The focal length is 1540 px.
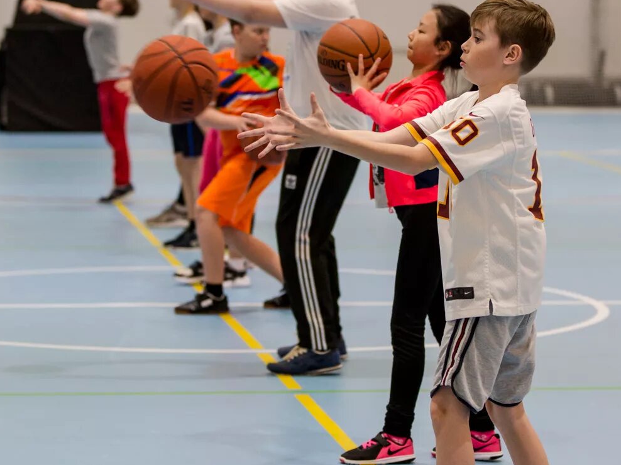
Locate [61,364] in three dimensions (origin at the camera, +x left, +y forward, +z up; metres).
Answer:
(1.16, 7.19, -0.62)

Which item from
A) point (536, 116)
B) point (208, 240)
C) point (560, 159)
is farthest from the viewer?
point (536, 116)

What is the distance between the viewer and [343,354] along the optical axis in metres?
7.32

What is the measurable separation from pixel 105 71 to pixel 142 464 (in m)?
8.39

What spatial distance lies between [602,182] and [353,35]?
32.6 ft

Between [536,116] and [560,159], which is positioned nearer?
[560,159]

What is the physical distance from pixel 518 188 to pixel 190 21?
267 inches

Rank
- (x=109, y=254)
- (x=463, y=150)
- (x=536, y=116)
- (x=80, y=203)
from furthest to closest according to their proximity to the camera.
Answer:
(x=536, y=116) > (x=80, y=203) > (x=109, y=254) > (x=463, y=150)

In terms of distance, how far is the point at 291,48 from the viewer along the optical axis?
277 inches

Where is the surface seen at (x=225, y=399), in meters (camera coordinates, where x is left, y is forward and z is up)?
(0.36, 6.56, -0.71)

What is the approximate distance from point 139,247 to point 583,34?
54.8ft

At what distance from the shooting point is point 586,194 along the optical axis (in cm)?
1443

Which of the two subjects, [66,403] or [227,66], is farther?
[227,66]

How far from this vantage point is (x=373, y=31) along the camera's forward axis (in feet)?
19.5

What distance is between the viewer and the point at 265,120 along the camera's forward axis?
4.25 meters

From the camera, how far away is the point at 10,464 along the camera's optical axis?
5.50 metres

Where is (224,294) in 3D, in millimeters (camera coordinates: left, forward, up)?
(487, 8734, -353)

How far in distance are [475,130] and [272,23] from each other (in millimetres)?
2578

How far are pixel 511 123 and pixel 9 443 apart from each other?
8.22 ft

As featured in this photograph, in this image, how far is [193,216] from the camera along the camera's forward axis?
1113 cm

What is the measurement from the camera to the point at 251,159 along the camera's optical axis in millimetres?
7609

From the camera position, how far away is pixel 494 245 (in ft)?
14.3

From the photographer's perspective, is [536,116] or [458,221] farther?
[536,116]
